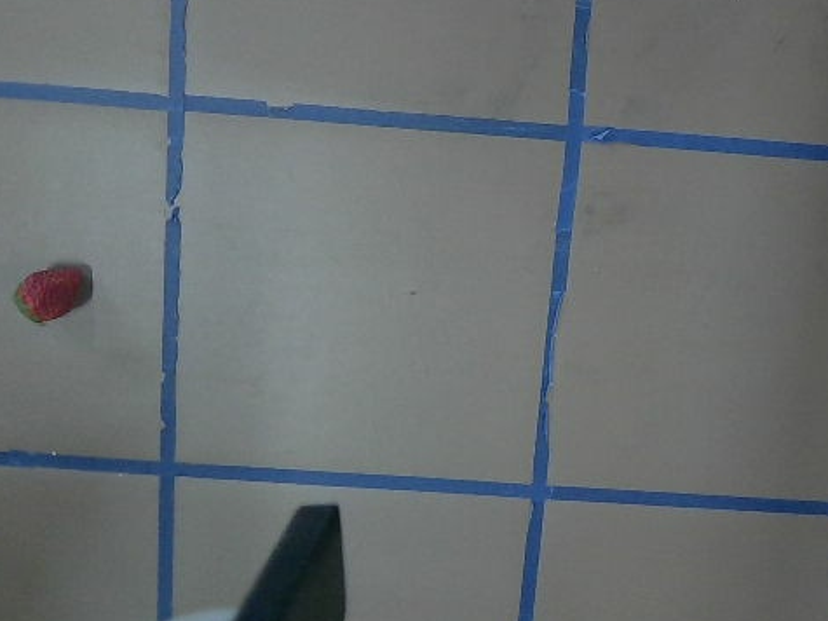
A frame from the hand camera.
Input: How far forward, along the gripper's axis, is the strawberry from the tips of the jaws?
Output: 31.7 cm.
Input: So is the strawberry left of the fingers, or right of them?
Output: Left.
